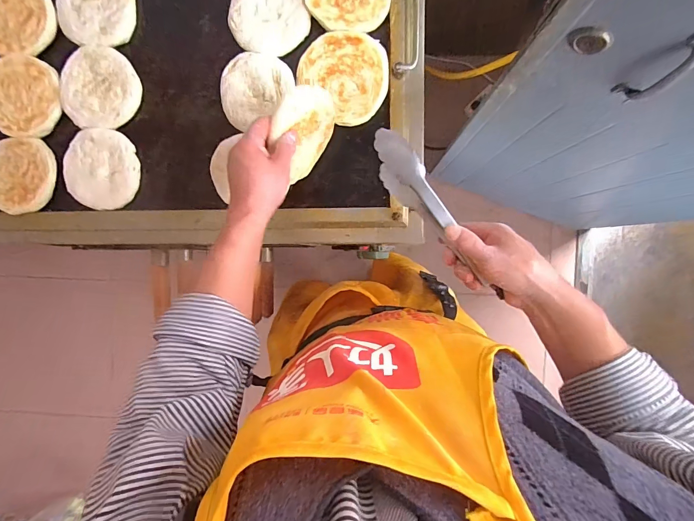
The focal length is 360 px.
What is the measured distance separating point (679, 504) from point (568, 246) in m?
1.414

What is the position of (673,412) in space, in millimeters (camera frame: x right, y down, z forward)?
(300, 140, 329)

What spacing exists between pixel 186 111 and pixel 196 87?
4.1cm

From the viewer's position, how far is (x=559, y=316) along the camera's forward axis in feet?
1.240

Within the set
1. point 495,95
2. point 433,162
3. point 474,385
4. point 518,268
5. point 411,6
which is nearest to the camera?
point 474,385

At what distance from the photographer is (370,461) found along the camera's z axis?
21.2 cm

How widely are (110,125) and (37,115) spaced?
125mm

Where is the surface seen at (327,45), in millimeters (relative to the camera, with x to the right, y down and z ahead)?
(-30, -327, 546)

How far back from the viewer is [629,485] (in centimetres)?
20.1

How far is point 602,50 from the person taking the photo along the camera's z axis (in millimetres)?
451

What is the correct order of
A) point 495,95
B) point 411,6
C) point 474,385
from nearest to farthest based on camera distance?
point 474,385 → point 411,6 → point 495,95

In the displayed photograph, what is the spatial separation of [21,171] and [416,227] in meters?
0.650

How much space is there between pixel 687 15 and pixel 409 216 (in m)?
0.374

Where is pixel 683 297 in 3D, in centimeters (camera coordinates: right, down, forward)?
(125.7, 14.0, 133.9)

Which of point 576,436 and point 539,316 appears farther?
point 539,316

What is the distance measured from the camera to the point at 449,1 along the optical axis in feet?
3.334

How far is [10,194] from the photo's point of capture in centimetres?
59.2

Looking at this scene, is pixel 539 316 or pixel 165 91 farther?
pixel 165 91

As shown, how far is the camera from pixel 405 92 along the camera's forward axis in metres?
0.556

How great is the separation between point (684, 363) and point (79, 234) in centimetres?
188.4

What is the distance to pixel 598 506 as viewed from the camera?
0.190 m

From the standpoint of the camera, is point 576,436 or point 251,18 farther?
point 251,18

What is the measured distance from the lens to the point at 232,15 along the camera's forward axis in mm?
559
